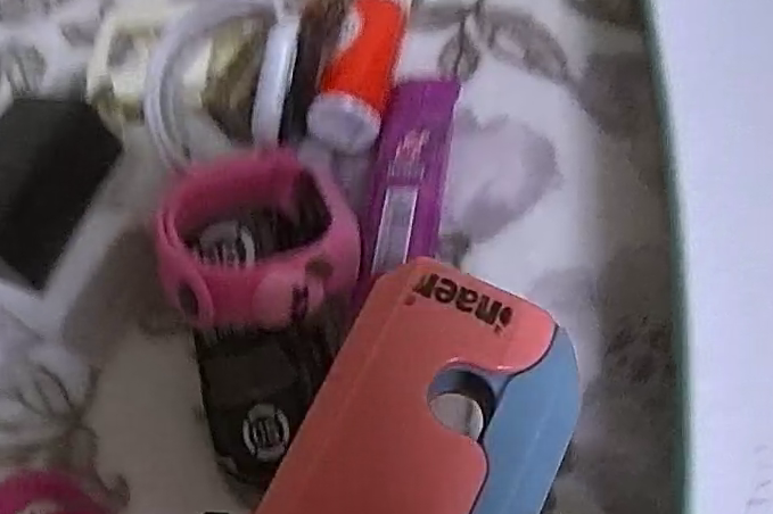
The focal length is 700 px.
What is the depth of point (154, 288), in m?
0.198
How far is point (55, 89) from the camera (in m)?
0.253
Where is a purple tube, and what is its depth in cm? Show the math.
Location: (401, 225)
Endpoints: (370, 188), (442, 199)
Span in the image = sqrt((442 - 370)^2 + (199 - 188)^2) = 73 px
Real span: about 1.9 cm
Distance = focal length * real span / span in the image = 700 * 1.9 / 73 = 18.2 cm
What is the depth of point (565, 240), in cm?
17.4
